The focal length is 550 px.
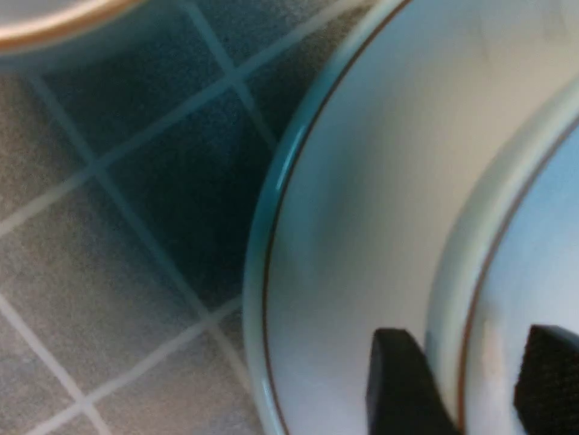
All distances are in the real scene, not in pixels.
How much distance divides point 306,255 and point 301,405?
0.04 m

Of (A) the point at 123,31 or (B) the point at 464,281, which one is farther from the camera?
(B) the point at 464,281

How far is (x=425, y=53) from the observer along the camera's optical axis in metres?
0.14

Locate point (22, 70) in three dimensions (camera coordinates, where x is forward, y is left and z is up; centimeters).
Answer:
(12.6, 6.2, 3.4)

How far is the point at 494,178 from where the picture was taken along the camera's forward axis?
0.15 meters

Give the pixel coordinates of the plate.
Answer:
[357, 180]

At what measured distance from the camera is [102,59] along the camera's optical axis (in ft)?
0.42

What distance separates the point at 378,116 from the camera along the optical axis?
137mm

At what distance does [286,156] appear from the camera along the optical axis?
13.7cm

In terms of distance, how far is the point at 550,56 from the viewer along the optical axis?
0.14m

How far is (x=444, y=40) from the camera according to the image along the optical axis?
136 millimetres

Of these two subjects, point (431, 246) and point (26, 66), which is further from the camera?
point (431, 246)

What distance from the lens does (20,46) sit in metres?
0.12

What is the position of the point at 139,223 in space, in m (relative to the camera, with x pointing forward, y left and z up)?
(0.136, 0.038, -0.002)

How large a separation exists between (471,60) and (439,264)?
5.2 centimetres

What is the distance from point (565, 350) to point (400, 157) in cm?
5.7

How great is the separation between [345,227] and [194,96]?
5.0 cm
